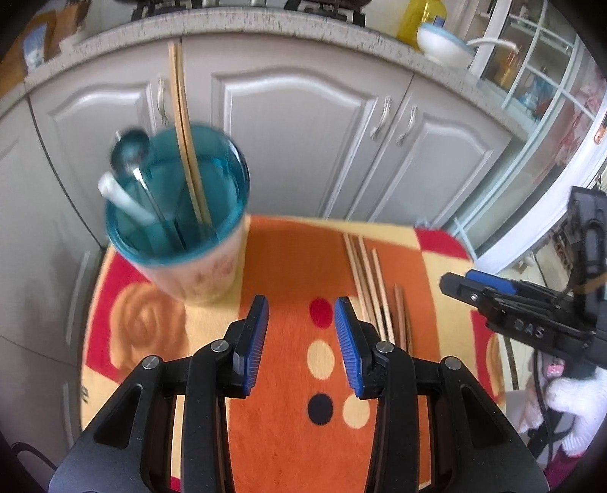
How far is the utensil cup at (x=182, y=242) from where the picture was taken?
The utensil cup at (x=182, y=242) has a depth from the camera of 19.0 cm.
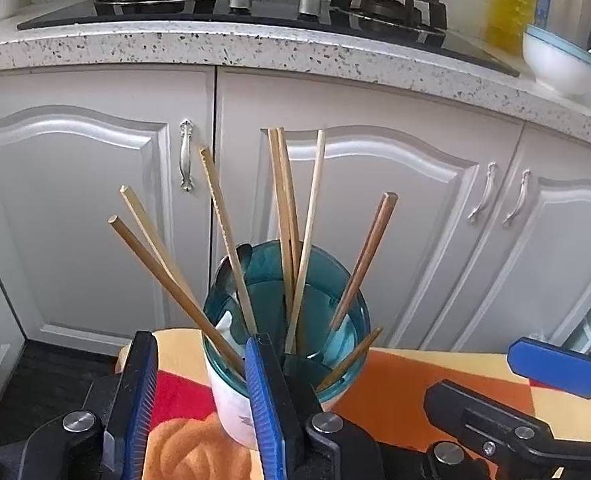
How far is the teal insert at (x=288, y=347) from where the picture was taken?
The teal insert at (x=288, y=347) has a depth from the camera of 32.4 cm.
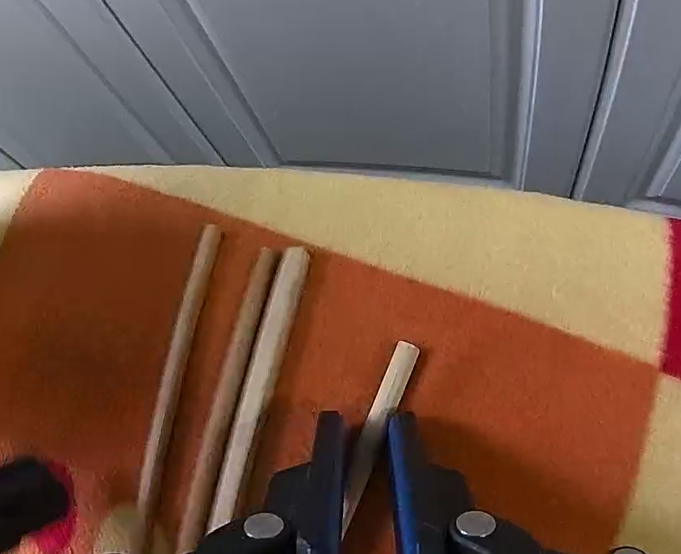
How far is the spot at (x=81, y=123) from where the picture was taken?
The spot at (x=81, y=123) has a depth from the camera of 60.9 cm.
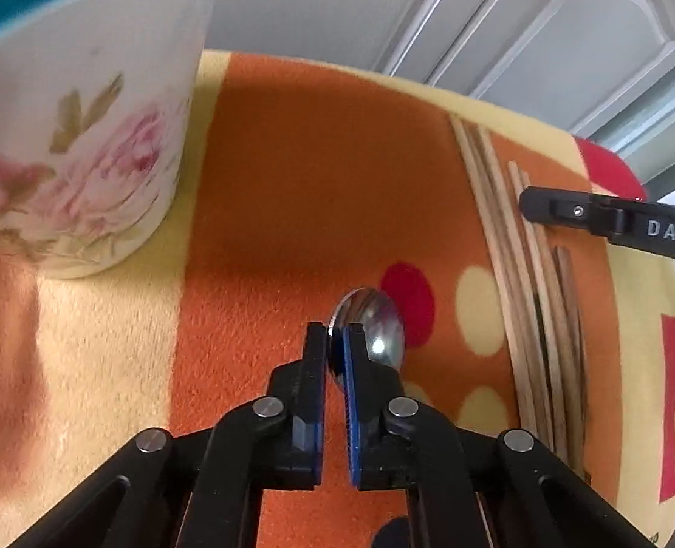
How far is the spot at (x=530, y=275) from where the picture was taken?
The spot at (x=530, y=275) has a depth from the camera of 18.0 cm.
